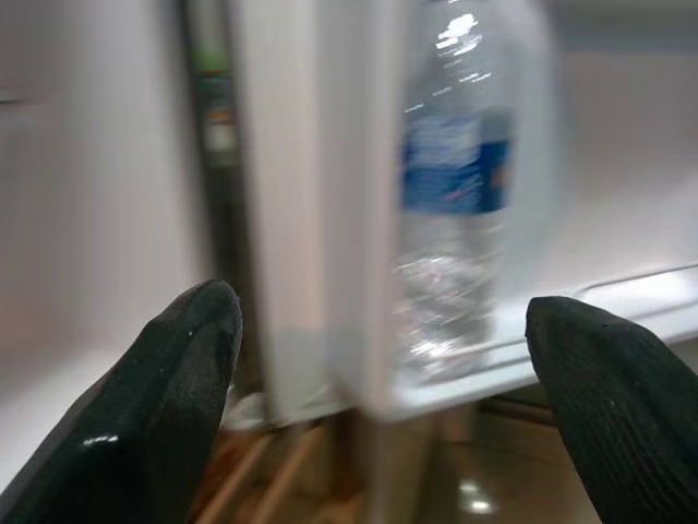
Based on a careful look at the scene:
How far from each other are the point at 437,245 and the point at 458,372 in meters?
0.078

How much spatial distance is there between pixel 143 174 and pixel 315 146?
99mm

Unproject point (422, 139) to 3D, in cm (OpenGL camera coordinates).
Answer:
(3.2, 5.6, -20.3)

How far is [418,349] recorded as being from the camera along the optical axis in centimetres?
25.3

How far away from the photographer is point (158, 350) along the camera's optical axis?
0.067m

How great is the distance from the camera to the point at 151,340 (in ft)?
0.230

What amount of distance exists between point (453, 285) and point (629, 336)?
0.176 meters

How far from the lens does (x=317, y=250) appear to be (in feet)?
0.762

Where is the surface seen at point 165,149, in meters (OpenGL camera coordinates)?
(-0.096, 0.057, -0.227)

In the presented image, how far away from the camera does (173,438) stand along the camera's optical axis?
0.213ft

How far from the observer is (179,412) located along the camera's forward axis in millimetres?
67

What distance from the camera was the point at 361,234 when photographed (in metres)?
0.210

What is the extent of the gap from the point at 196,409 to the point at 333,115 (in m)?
0.153

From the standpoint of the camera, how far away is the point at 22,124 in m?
0.251

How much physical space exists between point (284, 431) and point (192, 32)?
0.247 meters

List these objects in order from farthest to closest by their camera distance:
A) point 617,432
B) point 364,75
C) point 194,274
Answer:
point 194,274
point 364,75
point 617,432

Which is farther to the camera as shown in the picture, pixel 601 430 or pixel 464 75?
pixel 464 75

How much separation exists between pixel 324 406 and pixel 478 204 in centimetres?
15.4

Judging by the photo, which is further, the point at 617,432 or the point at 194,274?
the point at 194,274

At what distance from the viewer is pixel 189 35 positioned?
208mm

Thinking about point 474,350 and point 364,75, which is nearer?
point 364,75

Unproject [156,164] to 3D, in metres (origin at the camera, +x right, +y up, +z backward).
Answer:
(-0.103, 0.051, -0.232)

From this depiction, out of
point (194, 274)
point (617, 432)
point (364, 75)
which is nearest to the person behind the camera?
point (617, 432)
